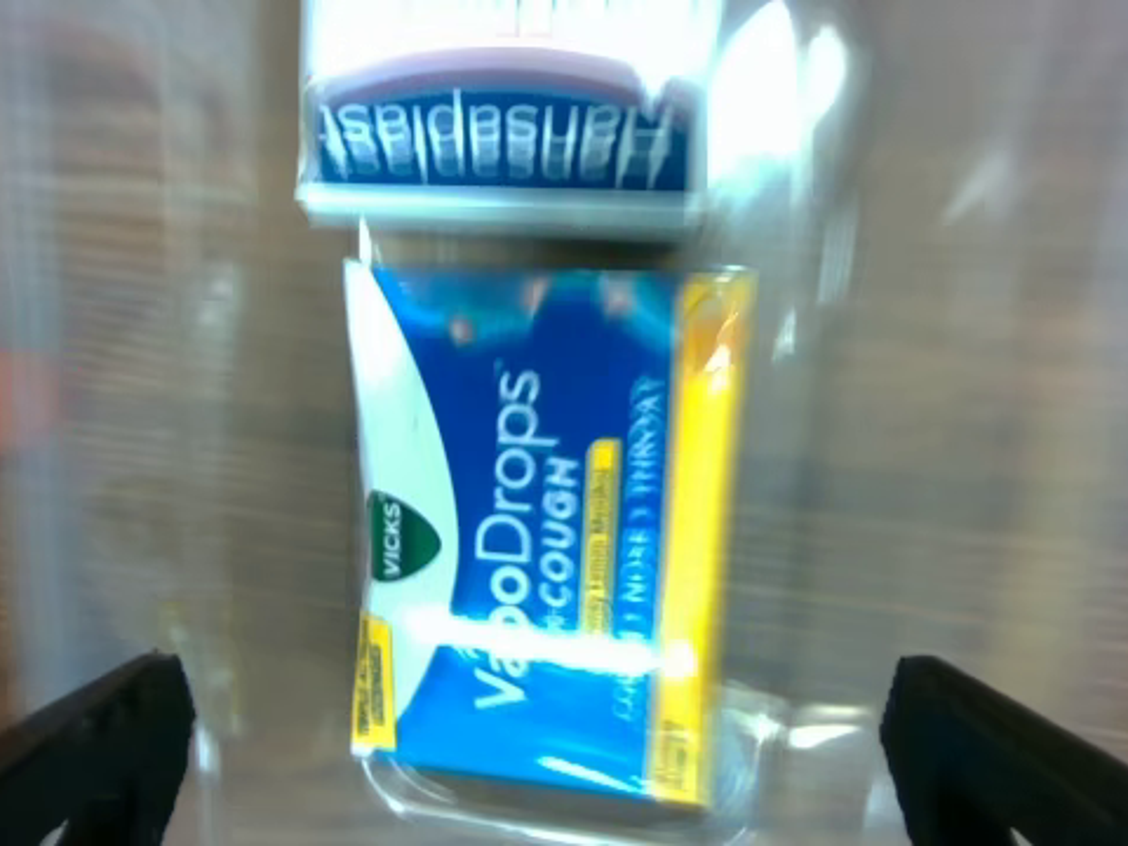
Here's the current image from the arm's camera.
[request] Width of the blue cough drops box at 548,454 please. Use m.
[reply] 0.071
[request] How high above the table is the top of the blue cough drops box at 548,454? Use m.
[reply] 0.041
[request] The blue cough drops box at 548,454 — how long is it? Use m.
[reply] 0.109
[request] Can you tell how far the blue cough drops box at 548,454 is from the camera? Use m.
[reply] 0.149
